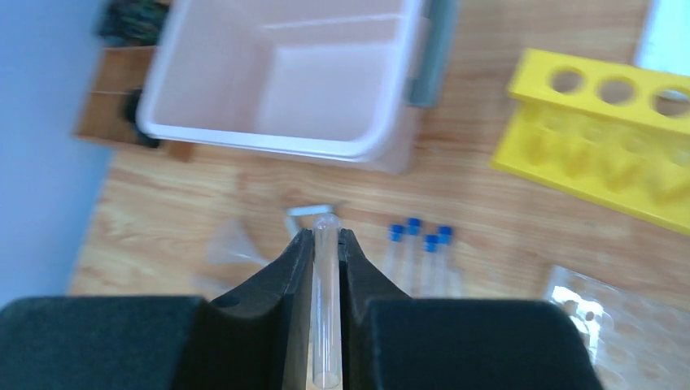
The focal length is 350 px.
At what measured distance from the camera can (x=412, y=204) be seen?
379mm

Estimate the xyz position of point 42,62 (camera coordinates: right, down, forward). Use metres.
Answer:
(-0.494, -0.216, 0.572)

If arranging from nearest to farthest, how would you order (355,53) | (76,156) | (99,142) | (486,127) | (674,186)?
(674,186), (486,127), (355,53), (99,142), (76,156)

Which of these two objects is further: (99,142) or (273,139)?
(99,142)

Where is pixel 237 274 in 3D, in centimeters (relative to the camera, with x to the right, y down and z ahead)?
(-13.7, 10.6, 45.6)

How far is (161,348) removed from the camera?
3.1 cm

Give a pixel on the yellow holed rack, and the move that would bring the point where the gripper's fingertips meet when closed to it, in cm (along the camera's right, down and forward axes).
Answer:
[602,154], offset (23.2, -5.3, 15.2)

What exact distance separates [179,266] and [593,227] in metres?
0.504

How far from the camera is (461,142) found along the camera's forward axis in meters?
0.371

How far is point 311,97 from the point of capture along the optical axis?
0.467 metres

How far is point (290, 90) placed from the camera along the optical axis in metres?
0.485

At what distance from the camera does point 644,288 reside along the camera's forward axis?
0.919 ft

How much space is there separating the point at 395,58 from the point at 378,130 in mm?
58

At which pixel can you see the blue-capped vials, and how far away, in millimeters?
(431,244), 355 millimeters

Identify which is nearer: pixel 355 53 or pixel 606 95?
pixel 606 95

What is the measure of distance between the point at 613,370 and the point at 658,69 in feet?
0.853

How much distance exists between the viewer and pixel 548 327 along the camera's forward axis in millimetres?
32

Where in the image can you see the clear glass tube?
[325, 309]

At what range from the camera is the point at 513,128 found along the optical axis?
1.108 feet

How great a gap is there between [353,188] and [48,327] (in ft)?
1.257
